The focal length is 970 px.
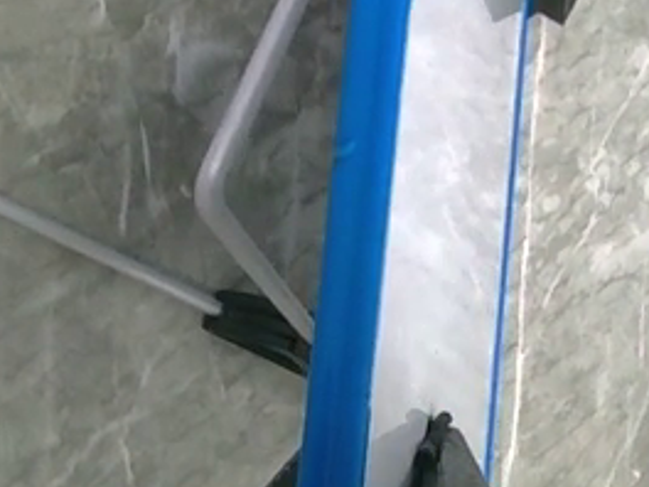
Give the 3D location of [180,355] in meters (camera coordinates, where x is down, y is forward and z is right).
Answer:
(0.032, 0.279, -0.041)

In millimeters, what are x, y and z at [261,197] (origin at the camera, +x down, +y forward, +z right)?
(-13, 293, -18)

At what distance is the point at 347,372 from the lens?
0.335 ft

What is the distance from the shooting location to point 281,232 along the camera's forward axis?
0.975 ft

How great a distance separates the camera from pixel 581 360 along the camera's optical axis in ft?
1.251

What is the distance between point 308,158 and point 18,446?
118 millimetres

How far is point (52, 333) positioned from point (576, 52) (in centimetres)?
22.3

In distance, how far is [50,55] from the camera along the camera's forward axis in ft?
0.840

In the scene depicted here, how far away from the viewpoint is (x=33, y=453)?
0.256 metres

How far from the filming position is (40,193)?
0.840 feet

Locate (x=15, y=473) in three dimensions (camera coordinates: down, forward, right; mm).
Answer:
(60, 254, -80)

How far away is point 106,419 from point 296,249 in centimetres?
7.6

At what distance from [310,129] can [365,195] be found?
19.8 cm

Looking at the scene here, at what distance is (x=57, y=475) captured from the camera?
0.260 metres

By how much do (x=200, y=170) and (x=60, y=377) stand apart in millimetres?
69

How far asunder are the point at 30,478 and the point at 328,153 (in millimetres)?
128

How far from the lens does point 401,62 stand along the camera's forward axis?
0.110m

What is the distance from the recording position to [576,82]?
370 millimetres
